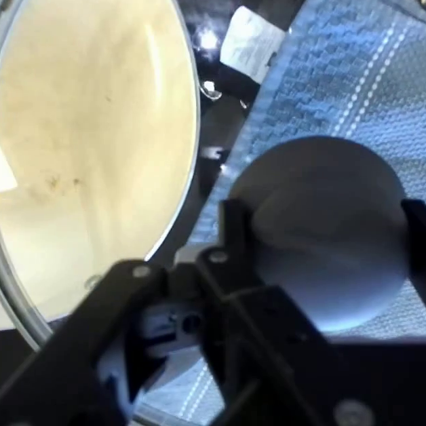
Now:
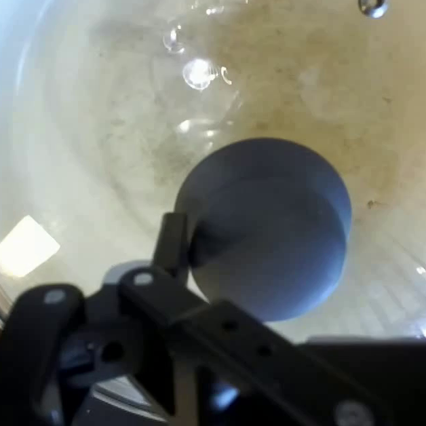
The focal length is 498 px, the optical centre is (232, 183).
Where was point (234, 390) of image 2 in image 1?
on the gripper
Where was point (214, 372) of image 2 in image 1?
on the gripper
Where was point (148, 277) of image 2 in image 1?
on the gripper
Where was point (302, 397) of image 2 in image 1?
on the gripper
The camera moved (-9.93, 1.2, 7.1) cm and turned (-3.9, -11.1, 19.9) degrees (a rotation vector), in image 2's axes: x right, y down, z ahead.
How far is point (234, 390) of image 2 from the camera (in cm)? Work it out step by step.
Match in image 1: it moves with the camera, so can't triangulate
Depth ≈ 8.2 cm
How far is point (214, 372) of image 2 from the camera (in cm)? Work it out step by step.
Match in image 1: it moves with the camera, so can't triangulate
Depth ≈ 8.7 cm
